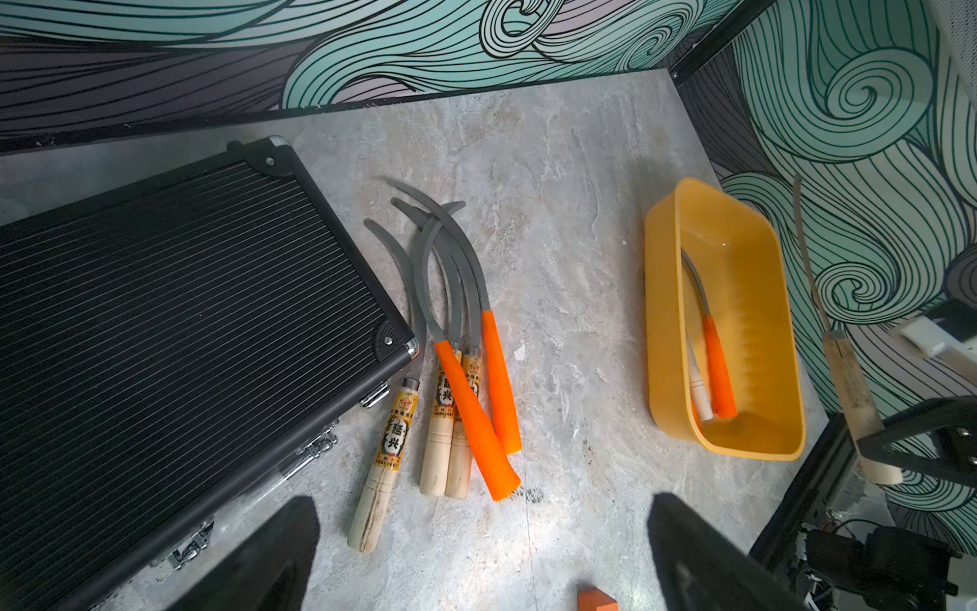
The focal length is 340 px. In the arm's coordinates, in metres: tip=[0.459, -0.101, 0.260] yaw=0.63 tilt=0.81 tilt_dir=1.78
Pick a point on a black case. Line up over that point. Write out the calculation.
Black case: pixel (201, 323)
Spot straight below the gripper: (380, 438)
Offset right in the picture ≈ -0.128 m
Offset up in the picture ≈ 0.077 m
Picture right, in the arm's axes = (cos(yaw), sin(yaw)) = (cos(0.63), sin(0.63)) = (0.808, 0.589)
Picture up, in the arm's axes = (-sin(yaw), cos(yaw)) = (-0.589, 0.808)
Move = offset right × picture right + offset up × picture up = -0.128 × (0.808, 0.589) + 0.077 × (-0.589, 0.808) = (-0.149, -0.013) m
Target = tip + move = (0.459, -0.101) + (-0.149, -0.013) = (0.310, -0.114) m
Length of the move = √((-0.149)² + (-0.013)²) = 0.150 m
Already lined up (within 0.02 m)? 0.150 ≥ 0.02, so no
